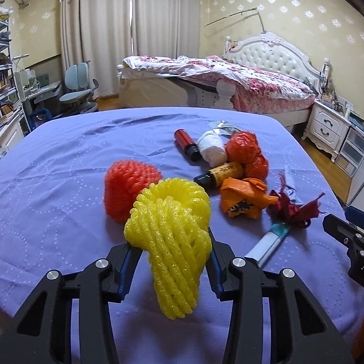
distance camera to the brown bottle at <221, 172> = 21.1 centimeters
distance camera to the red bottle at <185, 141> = 26.9 centimeters
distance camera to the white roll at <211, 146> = 22.7 centimeters
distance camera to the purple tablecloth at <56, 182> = 21.5 centimeters
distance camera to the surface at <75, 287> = 5.5 centimeters
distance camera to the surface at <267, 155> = 28.2 centimeters
